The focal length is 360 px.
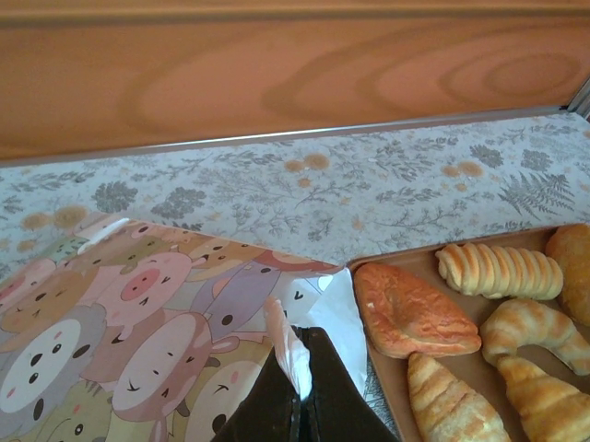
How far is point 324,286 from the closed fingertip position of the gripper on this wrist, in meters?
0.084

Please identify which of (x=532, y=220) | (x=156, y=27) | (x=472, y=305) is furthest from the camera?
(x=532, y=220)

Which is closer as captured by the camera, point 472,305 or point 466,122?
point 472,305

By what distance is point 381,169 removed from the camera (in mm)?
578

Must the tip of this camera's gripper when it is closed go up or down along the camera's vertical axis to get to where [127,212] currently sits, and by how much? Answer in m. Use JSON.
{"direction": "up", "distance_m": 0.044}

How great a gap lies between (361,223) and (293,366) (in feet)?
1.450

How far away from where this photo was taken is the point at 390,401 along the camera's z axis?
0.348 meters

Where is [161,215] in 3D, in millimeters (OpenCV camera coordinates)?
(-178, -6, 478)

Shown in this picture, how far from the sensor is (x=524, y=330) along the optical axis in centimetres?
37.2

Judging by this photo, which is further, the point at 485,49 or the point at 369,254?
the point at 485,49

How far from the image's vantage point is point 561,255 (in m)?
0.446

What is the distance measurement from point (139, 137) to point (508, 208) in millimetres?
589

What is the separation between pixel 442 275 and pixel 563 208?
28.5 cm

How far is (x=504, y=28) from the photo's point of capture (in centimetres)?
61.6

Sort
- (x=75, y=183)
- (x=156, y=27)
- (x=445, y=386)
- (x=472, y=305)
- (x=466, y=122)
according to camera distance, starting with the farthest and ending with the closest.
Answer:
(x=466, y=122), (x=75, y=183), (x=156, y=27), (x=472, y=305), (x=445, y=386)

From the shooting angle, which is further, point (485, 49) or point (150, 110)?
point (485, 49)

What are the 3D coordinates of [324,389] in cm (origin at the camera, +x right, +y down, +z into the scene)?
(0.5, 2.9, 6.1)

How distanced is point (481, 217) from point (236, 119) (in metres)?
0.416

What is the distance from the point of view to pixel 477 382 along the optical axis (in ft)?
1.202

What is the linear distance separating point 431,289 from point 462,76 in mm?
477

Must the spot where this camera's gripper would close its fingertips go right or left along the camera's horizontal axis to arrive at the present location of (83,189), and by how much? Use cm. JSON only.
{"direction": "left", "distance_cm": 29.6}

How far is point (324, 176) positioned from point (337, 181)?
0.023 m

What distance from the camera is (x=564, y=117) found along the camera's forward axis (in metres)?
0.738

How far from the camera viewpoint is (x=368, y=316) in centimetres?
38.7

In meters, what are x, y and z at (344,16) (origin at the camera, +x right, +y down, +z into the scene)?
(0.072, -0.302, 0.527)

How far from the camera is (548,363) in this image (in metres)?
0.386

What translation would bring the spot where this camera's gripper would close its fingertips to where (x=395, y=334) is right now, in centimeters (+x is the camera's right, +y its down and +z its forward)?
(10.0, 8.4, 27.1)
